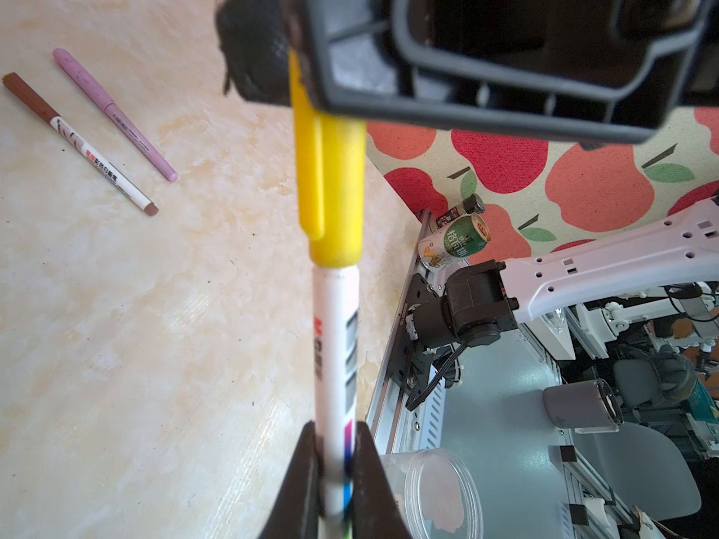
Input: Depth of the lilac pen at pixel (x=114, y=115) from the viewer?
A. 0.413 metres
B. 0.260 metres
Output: B.
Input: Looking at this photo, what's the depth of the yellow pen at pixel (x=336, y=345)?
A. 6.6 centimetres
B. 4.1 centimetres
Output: A.
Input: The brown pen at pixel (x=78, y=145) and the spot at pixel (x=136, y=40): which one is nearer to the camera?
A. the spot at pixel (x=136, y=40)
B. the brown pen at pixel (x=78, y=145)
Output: B.
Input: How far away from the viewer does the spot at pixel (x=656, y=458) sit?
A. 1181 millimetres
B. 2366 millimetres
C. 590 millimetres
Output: A.
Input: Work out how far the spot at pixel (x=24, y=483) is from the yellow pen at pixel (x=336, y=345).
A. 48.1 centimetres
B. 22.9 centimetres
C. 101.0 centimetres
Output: B.
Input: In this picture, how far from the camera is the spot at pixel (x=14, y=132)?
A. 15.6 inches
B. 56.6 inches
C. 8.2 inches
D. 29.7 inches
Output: C.
